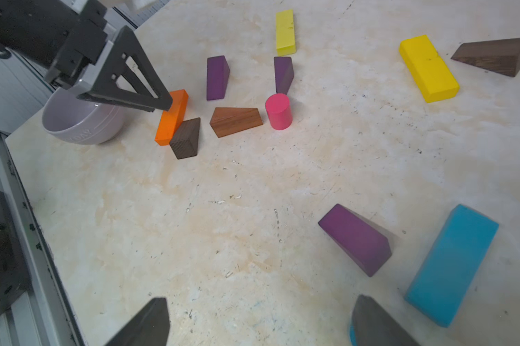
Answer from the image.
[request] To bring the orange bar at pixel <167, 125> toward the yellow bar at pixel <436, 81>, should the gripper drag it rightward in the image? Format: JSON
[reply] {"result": "yes"}
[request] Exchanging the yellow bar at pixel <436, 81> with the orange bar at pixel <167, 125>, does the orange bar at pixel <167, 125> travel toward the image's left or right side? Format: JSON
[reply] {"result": "right"}
